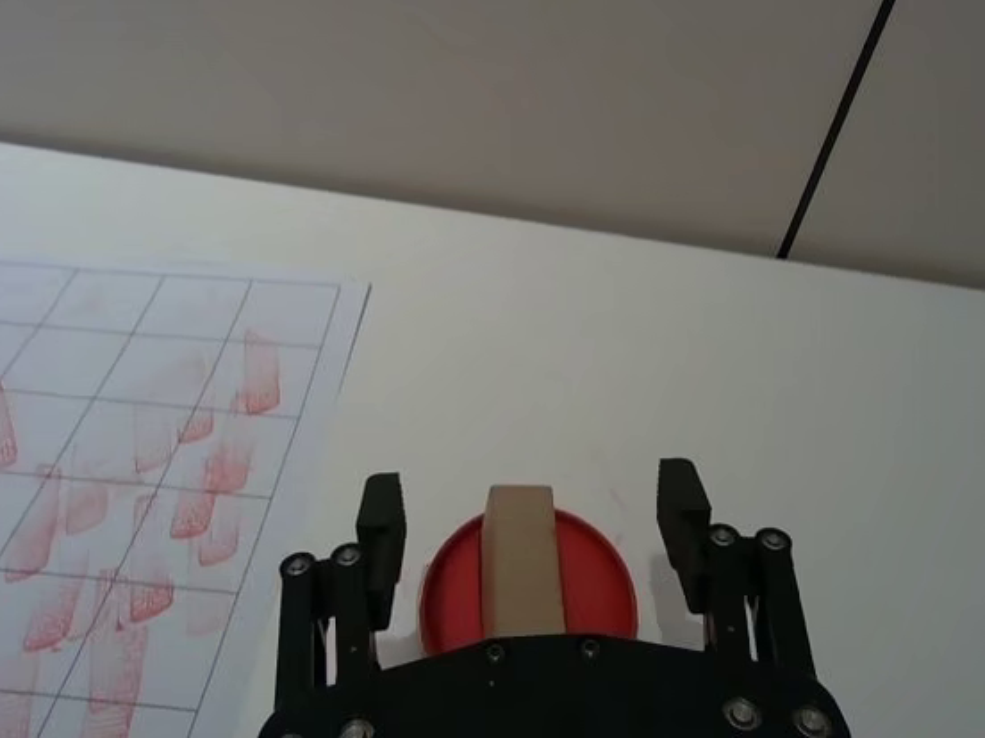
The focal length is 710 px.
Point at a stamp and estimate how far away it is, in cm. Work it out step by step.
Location: (518, 557)
Edges: (483, 562), (558, 557)
Size in the image = √((558 − 483)² + (562 − 557)²) = 75 px
Physical size ≈ 2.0 cm
Depth = focal length × physical size ÷ size in the image = 710 × 2.0 ÷ 75 = 18.9 cm
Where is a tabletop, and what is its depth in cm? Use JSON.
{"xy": [800, 384], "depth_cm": 27.6}
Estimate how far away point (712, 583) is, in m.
0.142
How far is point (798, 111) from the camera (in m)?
0.272
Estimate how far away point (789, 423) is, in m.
0.265
